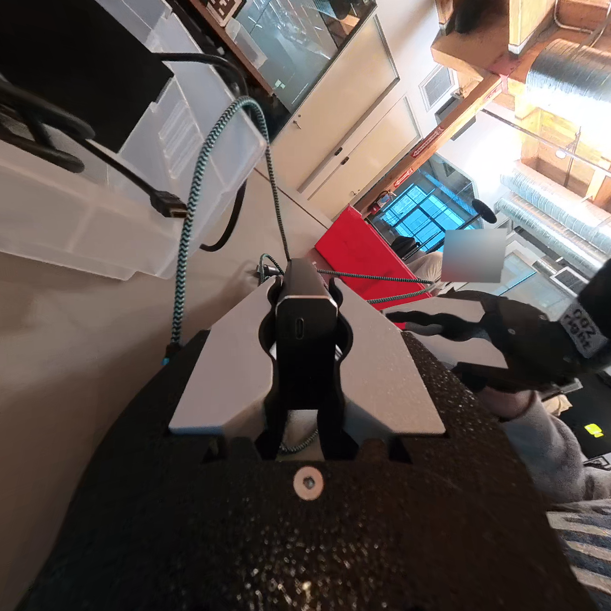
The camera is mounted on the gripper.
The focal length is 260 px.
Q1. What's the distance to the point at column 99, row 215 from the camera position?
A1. about 3.6 inches

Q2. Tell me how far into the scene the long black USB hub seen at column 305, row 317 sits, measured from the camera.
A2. about 3.8 inches

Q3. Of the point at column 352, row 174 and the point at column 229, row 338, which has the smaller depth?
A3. the point at column 229, row 338

